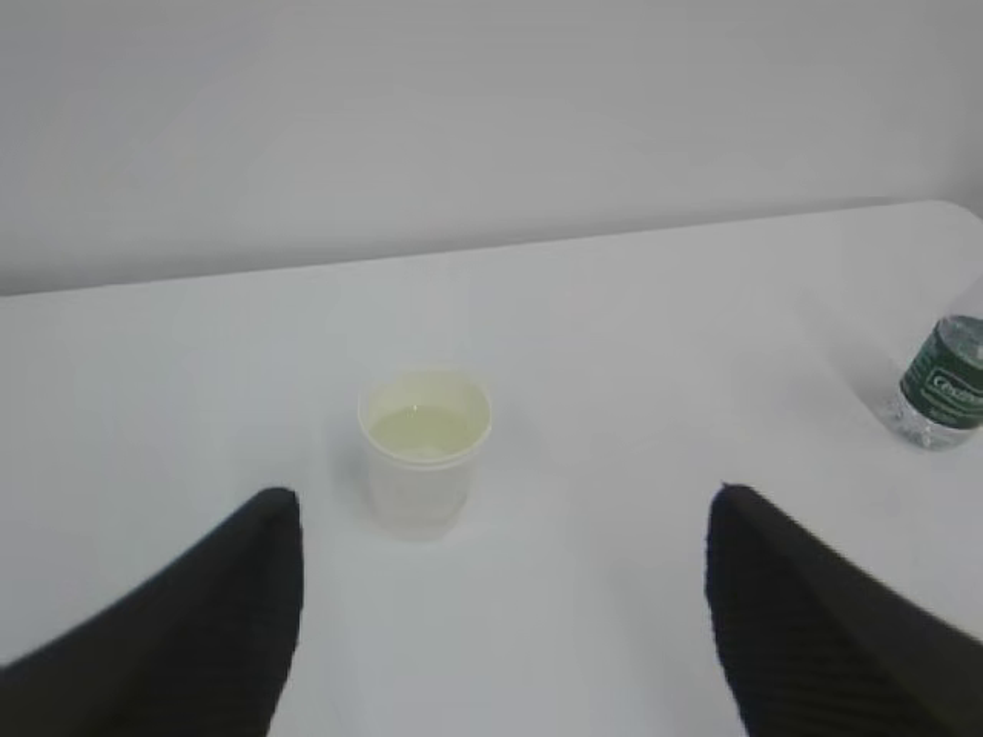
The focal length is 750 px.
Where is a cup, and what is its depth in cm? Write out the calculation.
Position in the image: (424, 423)
Edges: (418, 370), (440, 536)
Size in pixels = √((440 − 418)² + (536 − 370)²) = 167 px
Physical size ≈ 9.7 cm
Distance = focal length × physical size ÷ size in pixels = 750 × 9.7 ÷ 167 = 43.6 cm
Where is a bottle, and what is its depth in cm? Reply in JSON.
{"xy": [937, 407], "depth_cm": 52.3}
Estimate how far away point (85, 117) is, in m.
0.518
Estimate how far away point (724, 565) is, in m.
0.108
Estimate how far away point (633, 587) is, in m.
0.439
